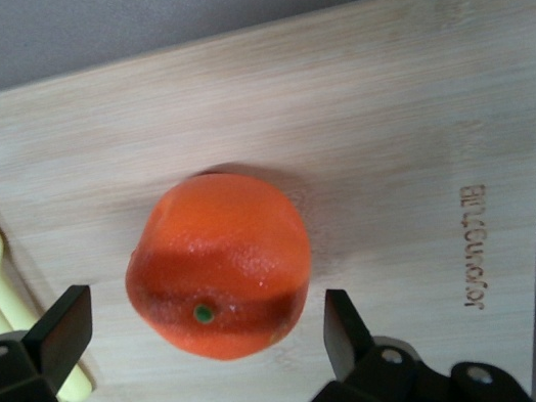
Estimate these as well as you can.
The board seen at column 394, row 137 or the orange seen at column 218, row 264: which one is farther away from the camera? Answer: board
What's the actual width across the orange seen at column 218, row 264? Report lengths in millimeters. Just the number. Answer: 69
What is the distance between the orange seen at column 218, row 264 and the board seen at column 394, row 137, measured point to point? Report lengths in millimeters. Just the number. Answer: 92
